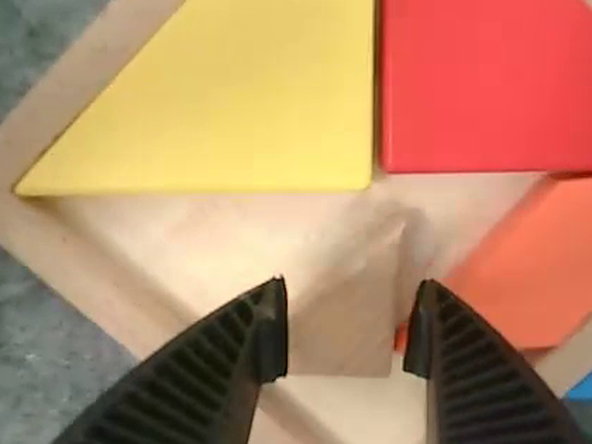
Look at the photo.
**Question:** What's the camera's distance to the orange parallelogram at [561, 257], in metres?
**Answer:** 0.129 m

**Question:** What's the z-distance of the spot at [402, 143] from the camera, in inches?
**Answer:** 4.8 in

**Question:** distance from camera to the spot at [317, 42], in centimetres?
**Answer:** 11.8 cm

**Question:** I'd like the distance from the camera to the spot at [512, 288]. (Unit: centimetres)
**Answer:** 13.1 cm

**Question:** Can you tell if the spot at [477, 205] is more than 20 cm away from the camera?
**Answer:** no

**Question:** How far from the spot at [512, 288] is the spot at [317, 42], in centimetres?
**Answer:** 6.3 cm

